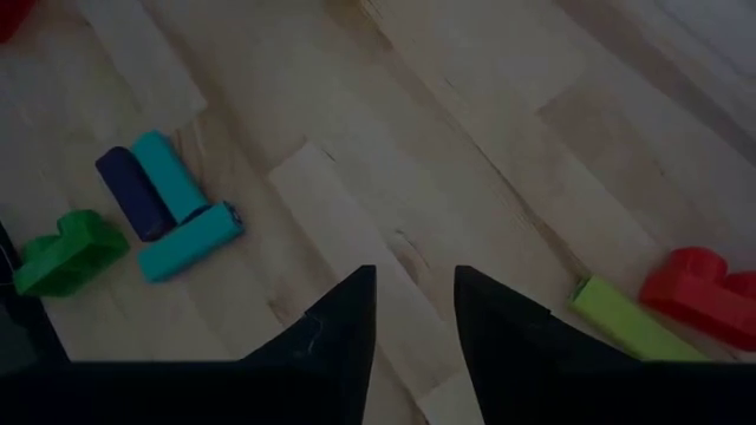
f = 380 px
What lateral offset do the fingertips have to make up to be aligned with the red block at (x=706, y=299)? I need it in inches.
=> 6.6 right
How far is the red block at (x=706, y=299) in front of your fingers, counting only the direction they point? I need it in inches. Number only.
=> 3.2
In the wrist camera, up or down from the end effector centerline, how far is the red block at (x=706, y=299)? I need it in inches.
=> 2.4 down
